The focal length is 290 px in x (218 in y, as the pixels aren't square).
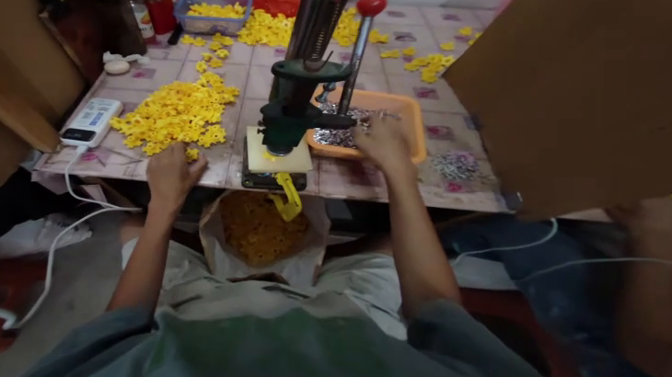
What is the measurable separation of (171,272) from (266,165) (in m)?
0.362

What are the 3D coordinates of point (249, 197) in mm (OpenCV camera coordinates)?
(-291, 46, 981)

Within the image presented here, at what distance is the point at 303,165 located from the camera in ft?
1.670

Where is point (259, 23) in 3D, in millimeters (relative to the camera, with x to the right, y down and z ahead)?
(-193, -608, 702)

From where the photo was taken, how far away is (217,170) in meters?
0.501

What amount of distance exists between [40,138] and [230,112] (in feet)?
1.219

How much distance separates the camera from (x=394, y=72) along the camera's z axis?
0.786 meters

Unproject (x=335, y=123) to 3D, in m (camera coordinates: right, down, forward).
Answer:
(0.001, -0.121, 0.414)

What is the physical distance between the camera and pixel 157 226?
0.401 m

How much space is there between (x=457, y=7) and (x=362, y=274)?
44.07 inches

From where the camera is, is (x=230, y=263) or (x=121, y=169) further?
(x=230, y=263)

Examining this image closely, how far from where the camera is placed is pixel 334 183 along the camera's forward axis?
0.567 metres

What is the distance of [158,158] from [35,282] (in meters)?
0.933

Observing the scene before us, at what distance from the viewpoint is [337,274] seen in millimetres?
706

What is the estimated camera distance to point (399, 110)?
2.180ft

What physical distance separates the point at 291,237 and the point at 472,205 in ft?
1.782

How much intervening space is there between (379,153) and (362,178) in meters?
0.111

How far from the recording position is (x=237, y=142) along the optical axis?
0.540 meters

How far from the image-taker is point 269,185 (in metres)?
0.512
